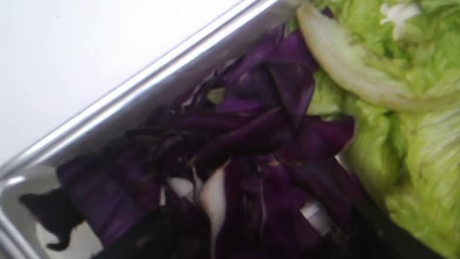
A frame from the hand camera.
| TCP centering move for the cabbage at <253, 185> | 0.4 centimetres to the left, then 0.6 centimetres up |
| remaining stroke from the jaw tips to the cabbage at <253, 185> | 1.9 centimetres |
